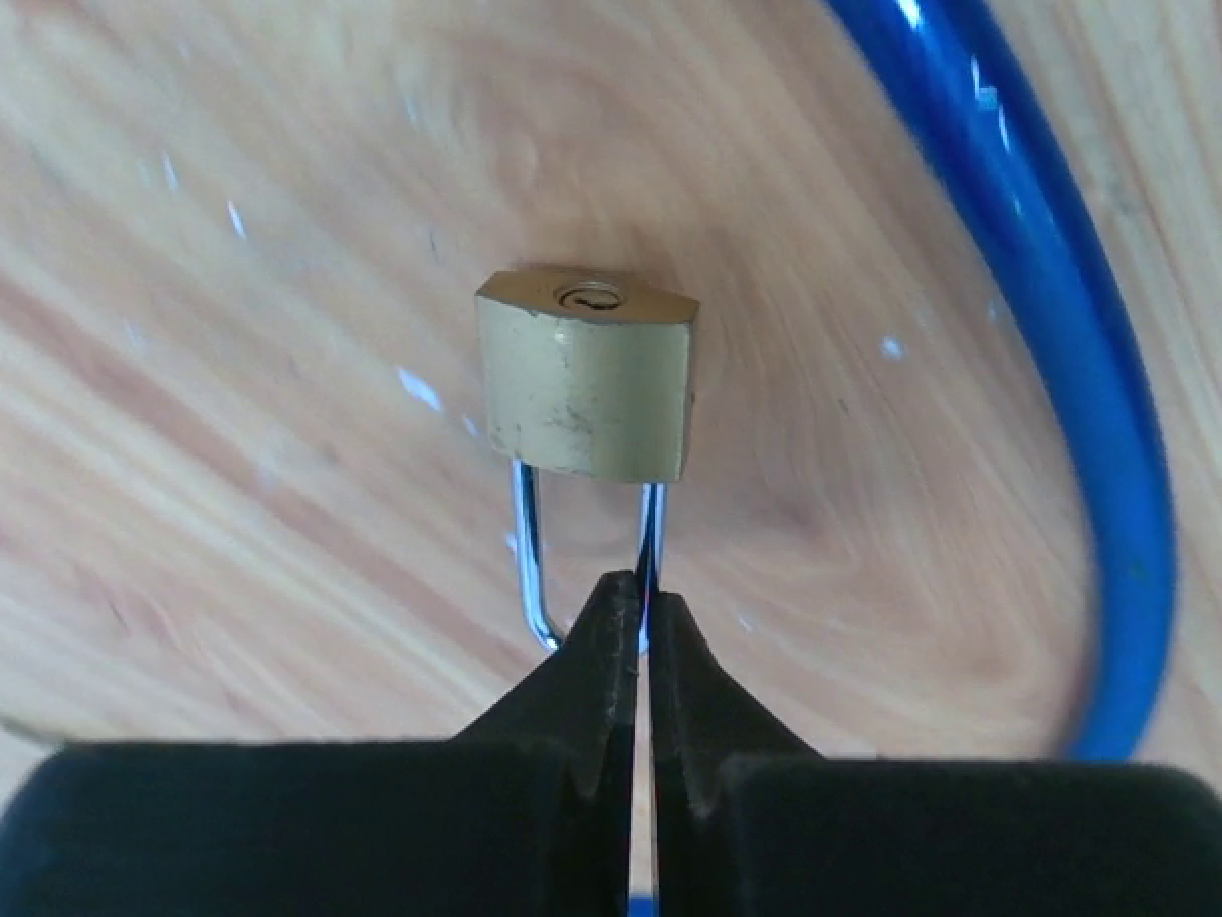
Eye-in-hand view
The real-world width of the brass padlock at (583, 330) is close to 2.9 cm.
